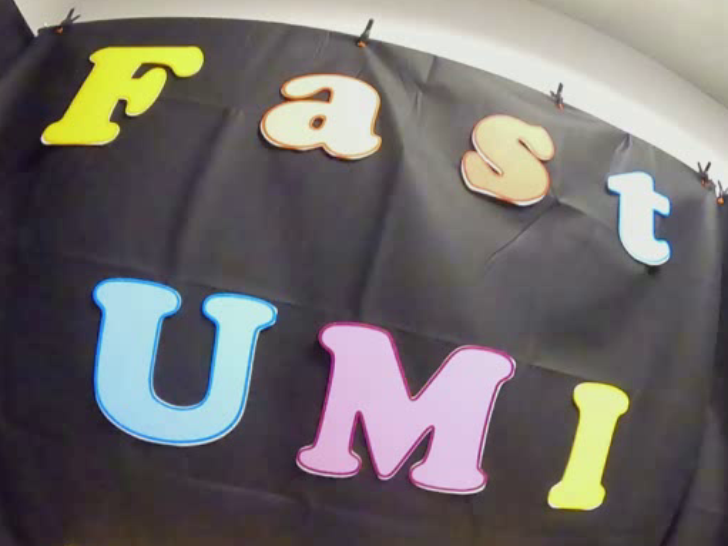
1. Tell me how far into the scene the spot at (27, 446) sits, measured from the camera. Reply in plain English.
About 698 mm from the camera.
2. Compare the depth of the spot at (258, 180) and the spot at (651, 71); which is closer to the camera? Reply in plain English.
Pretty sure it's the spot at (258, 180).
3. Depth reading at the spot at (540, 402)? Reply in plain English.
Around 839 mm.
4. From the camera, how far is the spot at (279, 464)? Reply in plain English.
769 mm, roughly.
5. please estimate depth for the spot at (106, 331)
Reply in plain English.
772 mm from the camera.
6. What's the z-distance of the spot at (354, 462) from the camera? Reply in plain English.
Approximately 779 mm.
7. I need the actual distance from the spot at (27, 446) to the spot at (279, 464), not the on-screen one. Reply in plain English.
The distance is about 560 mm.
